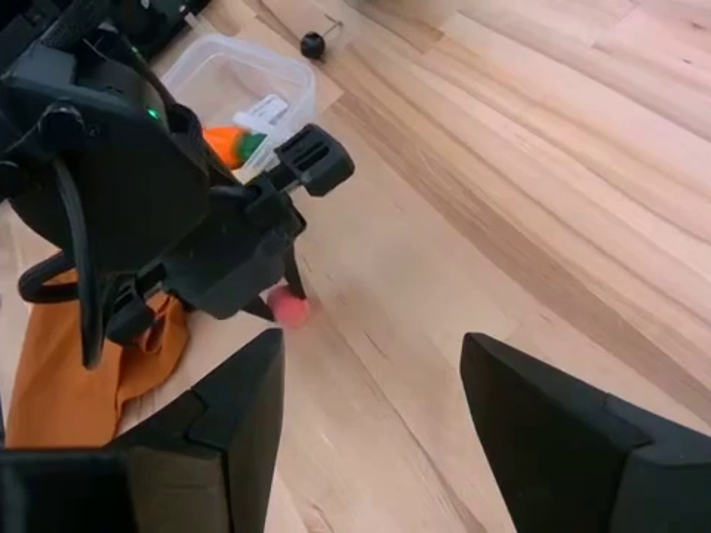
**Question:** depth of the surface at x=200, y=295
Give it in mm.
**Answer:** 246 mm

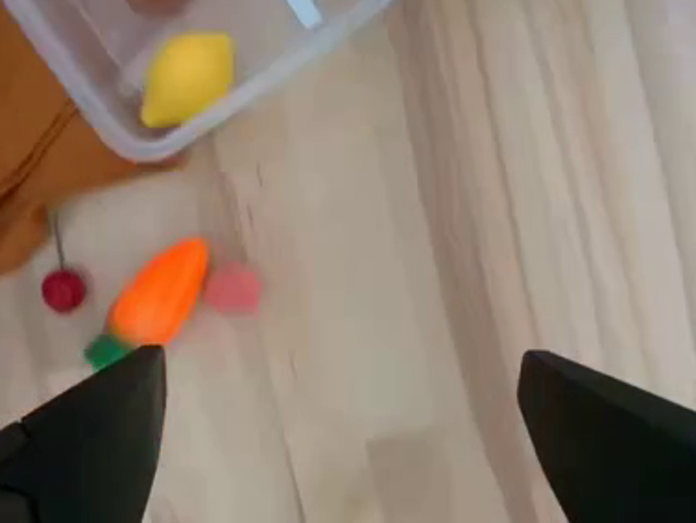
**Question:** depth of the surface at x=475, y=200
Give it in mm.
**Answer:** 370 mm

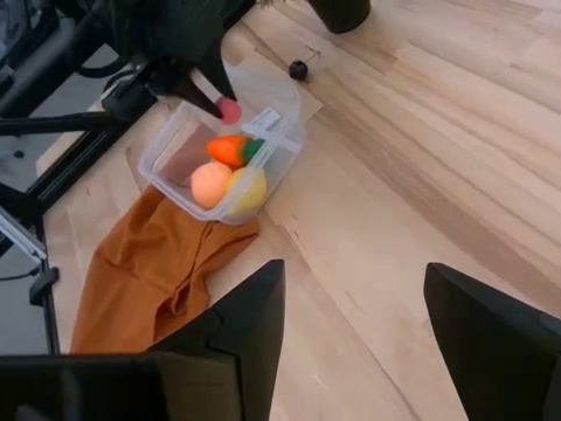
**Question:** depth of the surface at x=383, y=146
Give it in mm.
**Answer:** 390 mm

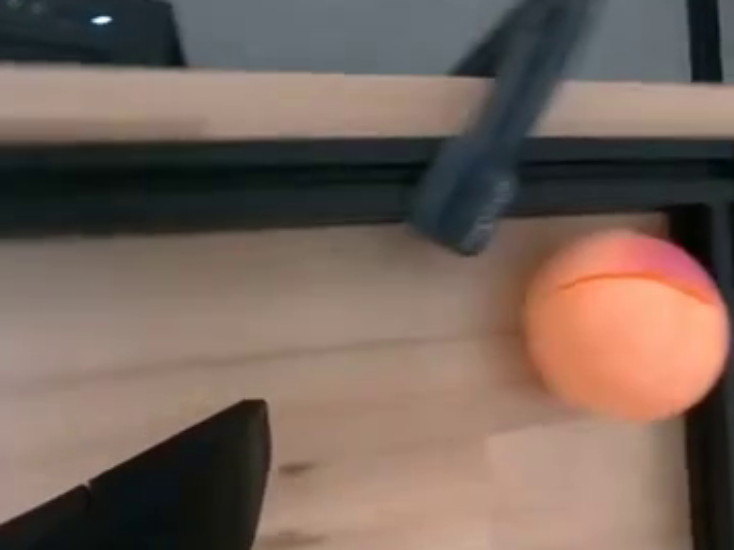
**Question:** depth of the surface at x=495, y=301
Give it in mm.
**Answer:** 199 mm

